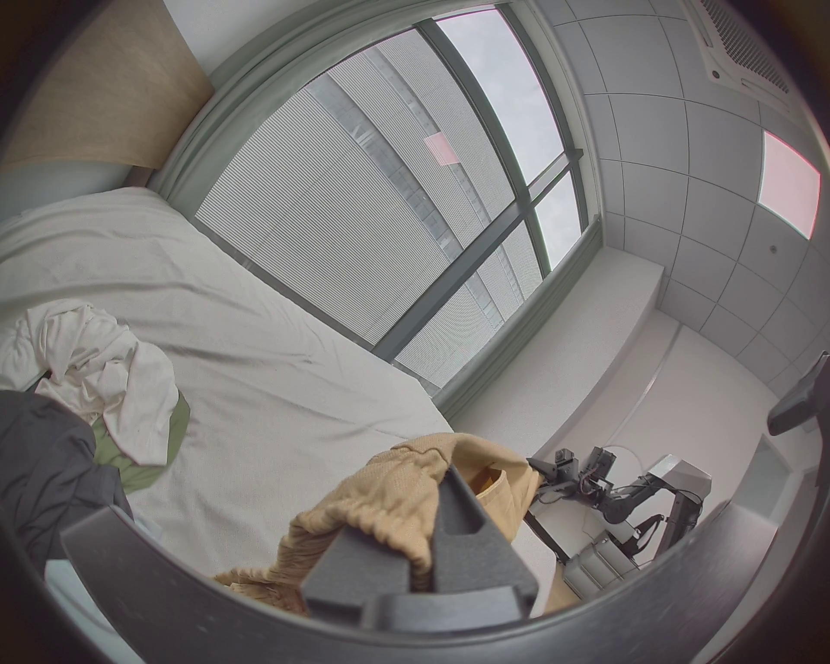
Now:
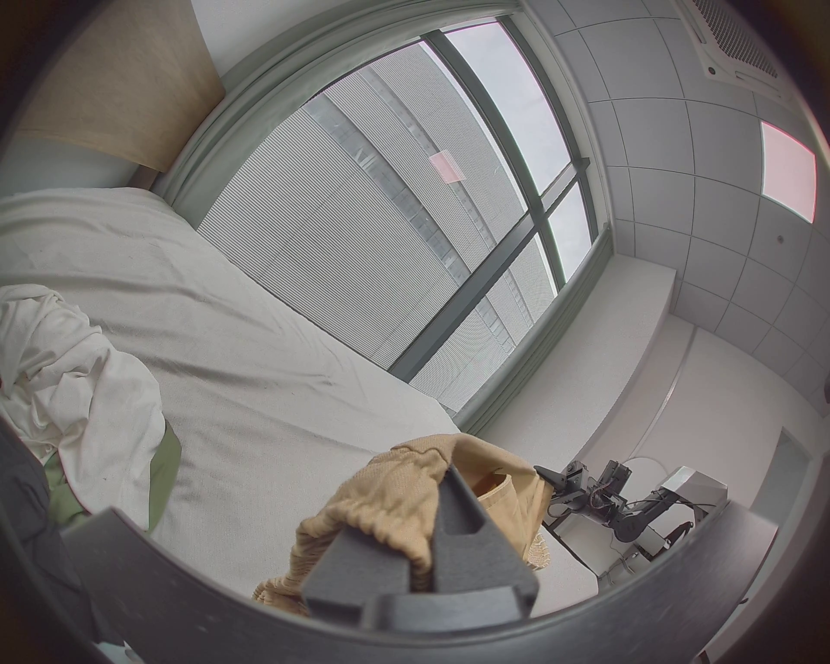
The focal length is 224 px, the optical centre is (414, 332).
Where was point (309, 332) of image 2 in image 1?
[294, 315]
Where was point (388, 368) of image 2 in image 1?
[375, 344]
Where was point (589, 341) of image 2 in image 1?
[570, 330]
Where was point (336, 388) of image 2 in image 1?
[315, 366]
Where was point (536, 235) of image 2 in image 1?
[522, 223]
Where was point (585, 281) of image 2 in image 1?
[572, 269]
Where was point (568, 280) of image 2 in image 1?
[554, 268]
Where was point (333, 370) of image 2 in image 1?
[314, 350]
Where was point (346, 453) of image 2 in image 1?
[317, 419]
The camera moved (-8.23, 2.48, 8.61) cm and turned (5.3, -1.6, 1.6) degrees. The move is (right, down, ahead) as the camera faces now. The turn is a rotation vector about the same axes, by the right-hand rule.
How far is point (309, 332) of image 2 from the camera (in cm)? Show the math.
In image 1: (294, 315)
Lens distortion: too large to triangulate
Estimated depth ≈ 81.3 cm
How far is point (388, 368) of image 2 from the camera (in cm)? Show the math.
In image 1: (375, 344)
Lens distortion: small
Corrected for the turn = (375, 344) rotated by (-5.3, 1.6, -1.6) degrees = (382, 366)
Parallax in x = 382 − 388 = -6 px, too small to triangulate
Estimated depth ≈ 146.4 cm
